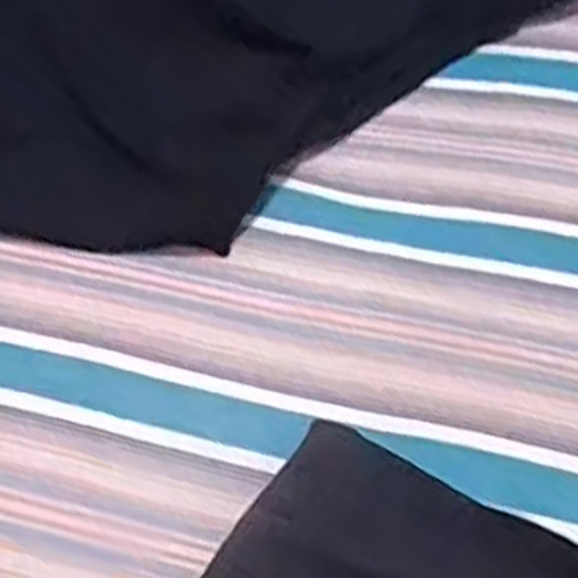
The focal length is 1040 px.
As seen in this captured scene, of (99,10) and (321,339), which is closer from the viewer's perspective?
(321,339)

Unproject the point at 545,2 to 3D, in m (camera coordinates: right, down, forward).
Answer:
(0.201, -0.225, 0.815)

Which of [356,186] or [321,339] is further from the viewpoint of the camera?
[356,186]

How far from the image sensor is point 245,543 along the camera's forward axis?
20.90 inches

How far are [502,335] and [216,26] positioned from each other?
305 millimetres

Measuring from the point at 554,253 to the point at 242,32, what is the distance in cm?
27.3

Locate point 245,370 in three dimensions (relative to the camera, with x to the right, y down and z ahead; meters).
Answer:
(-0.027, 0.050, 0.638)

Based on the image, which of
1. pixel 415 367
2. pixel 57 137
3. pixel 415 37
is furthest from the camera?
pixel 415 37

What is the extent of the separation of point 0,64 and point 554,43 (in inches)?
16.34

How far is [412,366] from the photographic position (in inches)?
25.25

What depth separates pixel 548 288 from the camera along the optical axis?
0.67m

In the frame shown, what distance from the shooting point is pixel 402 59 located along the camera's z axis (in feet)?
2.54

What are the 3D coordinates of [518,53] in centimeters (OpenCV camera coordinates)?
(17.6, -18.1, 79.7)

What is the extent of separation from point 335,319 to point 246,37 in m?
0.23

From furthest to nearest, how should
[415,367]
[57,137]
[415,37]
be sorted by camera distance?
[415,37] > [57,137] > [415,367]

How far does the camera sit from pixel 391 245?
68.7 centimetres

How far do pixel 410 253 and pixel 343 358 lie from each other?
9.2 centimetres

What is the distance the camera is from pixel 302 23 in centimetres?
76.6

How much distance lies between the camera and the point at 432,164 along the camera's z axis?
0.73m

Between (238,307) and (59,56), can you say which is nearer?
(238,307)

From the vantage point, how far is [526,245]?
0.69 m

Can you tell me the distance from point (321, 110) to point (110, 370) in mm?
244

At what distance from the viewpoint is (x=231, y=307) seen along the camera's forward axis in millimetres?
656
